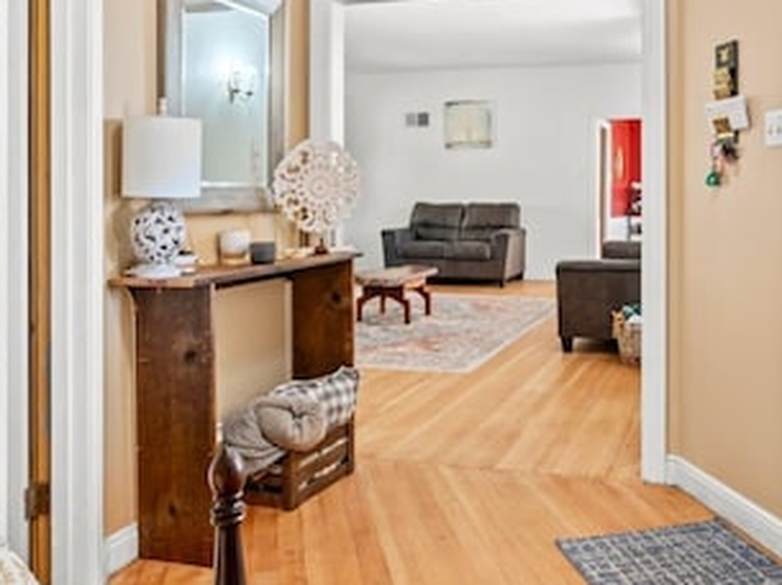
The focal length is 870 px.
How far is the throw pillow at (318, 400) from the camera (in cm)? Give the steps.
Endpoints: (265, 402), (360, 377)
Actual size ≈ 36.2 cm
Size in the image = √((360 − 265)² + (402 − 377)²) = 98 px
Depth = focal length × actual size / size in the image = 870 × 36.2 / 98 = 321.4 cm
